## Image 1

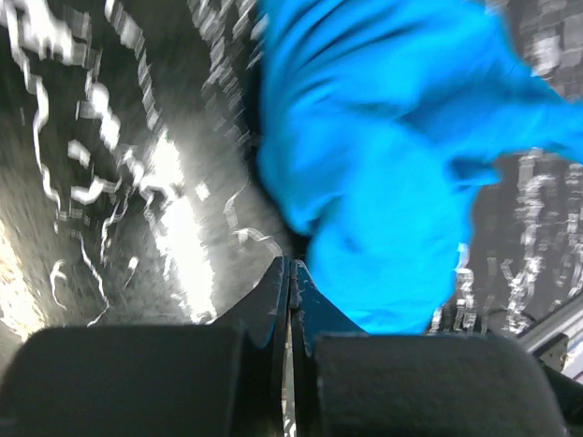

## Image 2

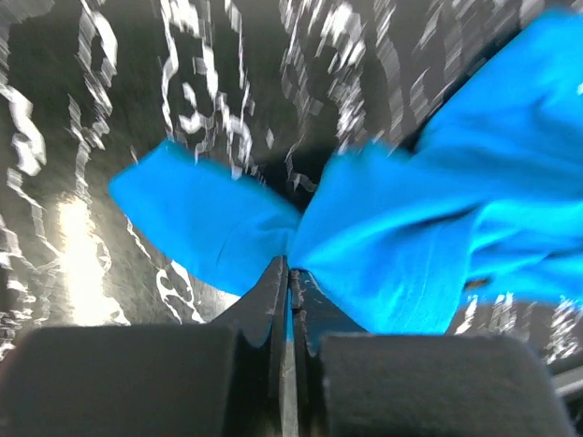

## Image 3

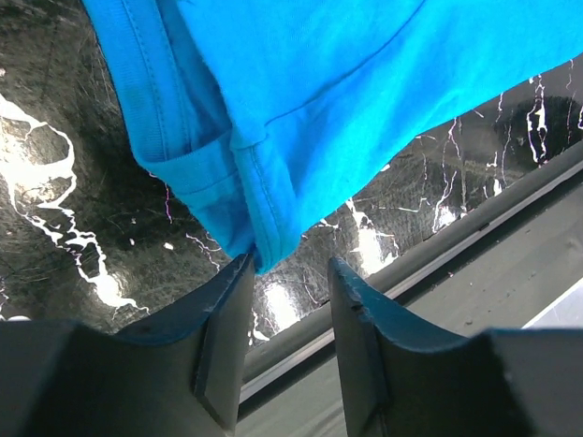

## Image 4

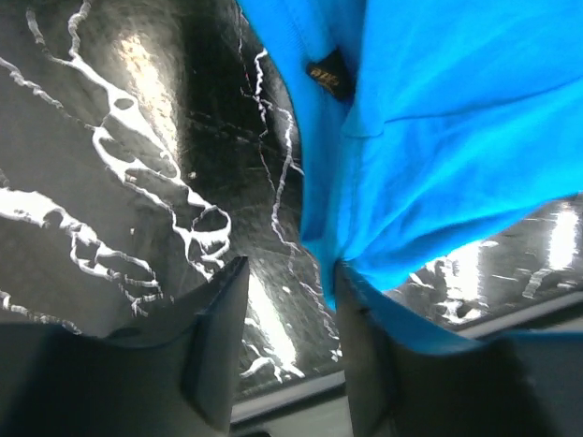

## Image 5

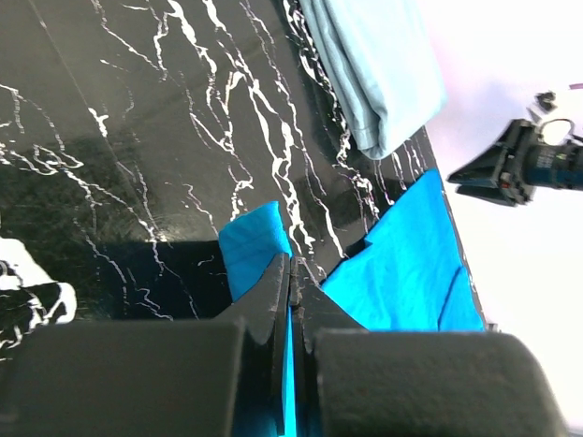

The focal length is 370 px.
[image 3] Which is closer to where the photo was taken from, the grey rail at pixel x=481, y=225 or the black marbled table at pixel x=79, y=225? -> black marbled table
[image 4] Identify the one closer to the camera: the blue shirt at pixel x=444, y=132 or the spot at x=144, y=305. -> blue shirt at pixel x=444, y=132
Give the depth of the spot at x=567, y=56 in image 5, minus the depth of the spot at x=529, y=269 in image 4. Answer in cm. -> 29
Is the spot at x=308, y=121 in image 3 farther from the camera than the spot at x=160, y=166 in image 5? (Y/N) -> N
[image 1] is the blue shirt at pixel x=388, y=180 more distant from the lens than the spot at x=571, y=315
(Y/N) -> N
